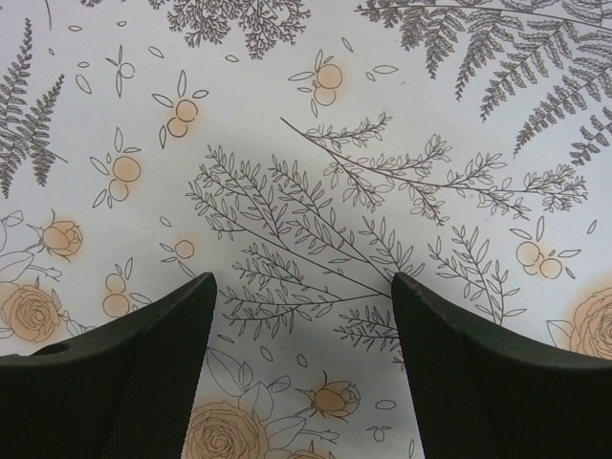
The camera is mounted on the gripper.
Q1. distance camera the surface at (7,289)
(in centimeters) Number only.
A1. 17.2

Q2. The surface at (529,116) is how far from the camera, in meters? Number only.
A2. 0.142

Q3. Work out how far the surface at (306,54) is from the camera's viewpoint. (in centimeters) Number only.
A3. 14.9

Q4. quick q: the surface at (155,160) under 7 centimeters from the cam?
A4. no

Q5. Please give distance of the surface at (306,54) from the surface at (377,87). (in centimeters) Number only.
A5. 3.1

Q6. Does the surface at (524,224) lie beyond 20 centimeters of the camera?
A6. no

